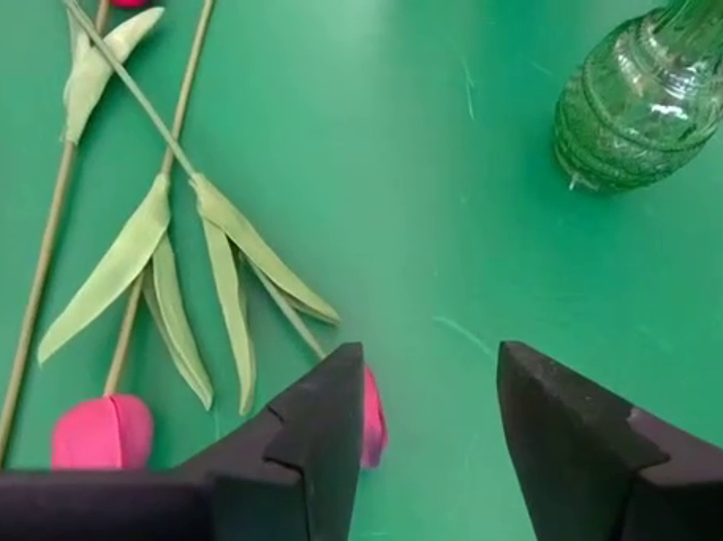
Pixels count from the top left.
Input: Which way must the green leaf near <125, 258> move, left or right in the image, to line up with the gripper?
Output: right
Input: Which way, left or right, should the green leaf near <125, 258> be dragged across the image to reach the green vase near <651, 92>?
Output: right
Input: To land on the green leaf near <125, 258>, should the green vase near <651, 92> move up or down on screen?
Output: down
